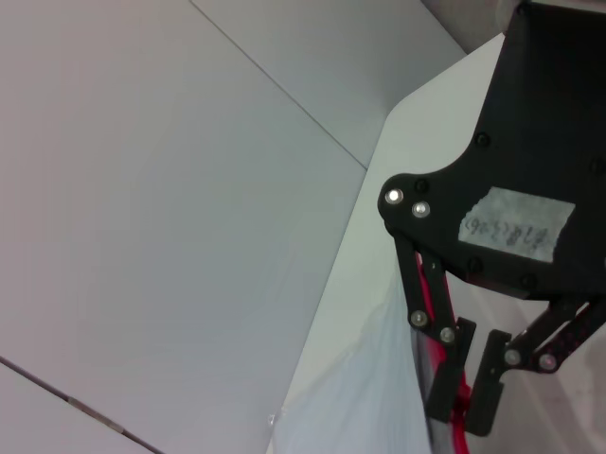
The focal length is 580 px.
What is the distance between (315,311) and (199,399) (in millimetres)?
155

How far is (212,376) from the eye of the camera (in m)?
0.47

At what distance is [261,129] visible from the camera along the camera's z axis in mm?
577

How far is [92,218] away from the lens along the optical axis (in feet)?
1.45

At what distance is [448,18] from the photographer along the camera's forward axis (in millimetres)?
805

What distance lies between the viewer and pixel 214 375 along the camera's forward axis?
47.3 centimetres

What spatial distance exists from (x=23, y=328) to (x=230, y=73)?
12.05 inches

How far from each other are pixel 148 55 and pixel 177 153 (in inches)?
3.59

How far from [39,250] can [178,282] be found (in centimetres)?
11.0

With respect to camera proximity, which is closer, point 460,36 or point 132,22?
point 132,22

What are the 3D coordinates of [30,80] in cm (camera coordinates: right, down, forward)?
(-20.1, -11.3, 44.0)

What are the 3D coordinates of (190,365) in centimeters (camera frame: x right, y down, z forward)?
(-8.4, 10.9, 46.2)

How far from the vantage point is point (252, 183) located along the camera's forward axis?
0.55 m

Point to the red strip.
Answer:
(436, 353)

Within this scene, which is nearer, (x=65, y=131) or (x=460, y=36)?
(x=65, y=131)

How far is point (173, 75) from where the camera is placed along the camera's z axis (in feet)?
1.72

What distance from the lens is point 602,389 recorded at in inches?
11.15
